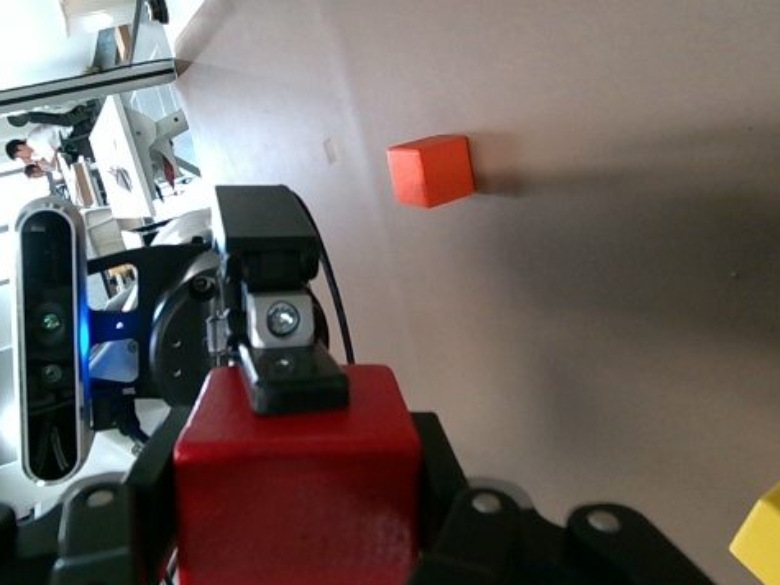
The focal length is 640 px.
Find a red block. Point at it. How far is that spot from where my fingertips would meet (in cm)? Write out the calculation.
Where the fingertips would meet: pixel (308, 444), depth ≈ 16.4 cm
Red block: pixel (432, 173), depth ≈ 51.0 cm
Forward = object depth − fingertip depth = 51.0 − 16.4 = 34.6 cm
Right of the fingertips ≈ 7.7 cm
Down from the fingertips ≈ -9.1 cm
Distance = √(forward² + right² + down²) = √(34.6² + 7.7² + (-9.1)²) = 36.6 cm
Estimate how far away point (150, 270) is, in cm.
31.3
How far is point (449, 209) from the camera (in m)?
0.565
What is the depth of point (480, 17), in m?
0.458
